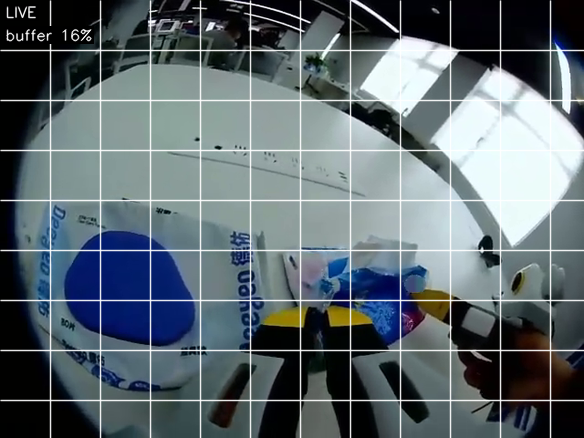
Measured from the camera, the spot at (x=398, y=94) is 258 cm away.
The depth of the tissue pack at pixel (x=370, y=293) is 14 cm.
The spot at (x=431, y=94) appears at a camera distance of 197 cm.
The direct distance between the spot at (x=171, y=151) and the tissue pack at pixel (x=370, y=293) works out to 25 cm.
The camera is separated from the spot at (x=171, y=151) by 17 cm.
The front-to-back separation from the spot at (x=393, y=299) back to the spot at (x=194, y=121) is 7 cm.
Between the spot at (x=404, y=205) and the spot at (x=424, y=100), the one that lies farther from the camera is the spot at (x=424, y=100).
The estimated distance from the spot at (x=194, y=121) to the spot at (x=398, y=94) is 364 cm.
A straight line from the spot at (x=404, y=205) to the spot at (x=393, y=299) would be 29 cm long.
